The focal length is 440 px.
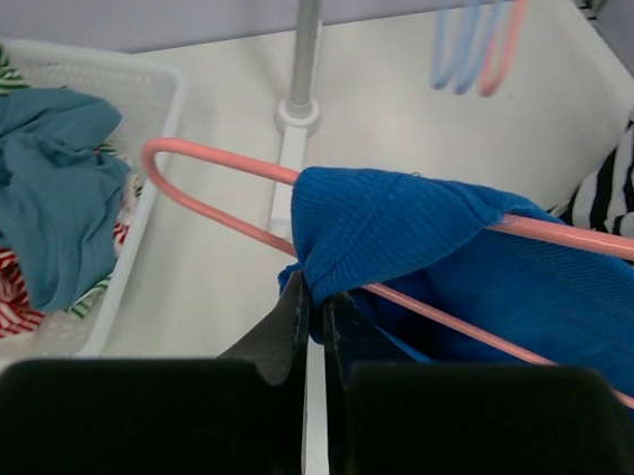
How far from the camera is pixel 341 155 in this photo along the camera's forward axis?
1.899 ft

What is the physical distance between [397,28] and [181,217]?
0.46 m

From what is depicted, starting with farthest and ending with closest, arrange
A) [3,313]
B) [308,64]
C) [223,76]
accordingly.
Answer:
1. [223,76]
2. [308,64]
3. [3,313]

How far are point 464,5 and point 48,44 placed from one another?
2.061ft

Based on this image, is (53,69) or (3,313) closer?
(3,313)

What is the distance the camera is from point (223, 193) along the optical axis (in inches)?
21.33

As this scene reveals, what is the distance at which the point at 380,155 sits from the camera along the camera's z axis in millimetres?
583

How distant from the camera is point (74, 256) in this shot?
0.42 meters

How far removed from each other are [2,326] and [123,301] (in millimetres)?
107

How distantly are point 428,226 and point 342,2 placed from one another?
0.66m

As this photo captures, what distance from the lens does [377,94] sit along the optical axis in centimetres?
63.2

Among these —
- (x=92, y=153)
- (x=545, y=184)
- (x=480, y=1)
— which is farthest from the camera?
(x=480, y=1)

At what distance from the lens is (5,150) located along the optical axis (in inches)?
16.01

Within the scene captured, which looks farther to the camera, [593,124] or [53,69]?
[593,124]

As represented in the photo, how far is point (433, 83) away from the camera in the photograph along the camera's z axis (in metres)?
0.64

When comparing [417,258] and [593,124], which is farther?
[593,124]

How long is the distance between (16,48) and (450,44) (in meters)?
0.59

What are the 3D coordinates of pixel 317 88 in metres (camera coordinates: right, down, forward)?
(0.000, -0.216, 0.628)

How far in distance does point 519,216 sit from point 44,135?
469 mm

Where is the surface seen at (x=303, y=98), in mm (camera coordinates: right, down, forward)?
(-17, -176, 549)

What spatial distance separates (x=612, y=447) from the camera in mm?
30

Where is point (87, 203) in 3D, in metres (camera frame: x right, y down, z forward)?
(-0.224, -0.033, 0.428)

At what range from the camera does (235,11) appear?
62.2 centimetres
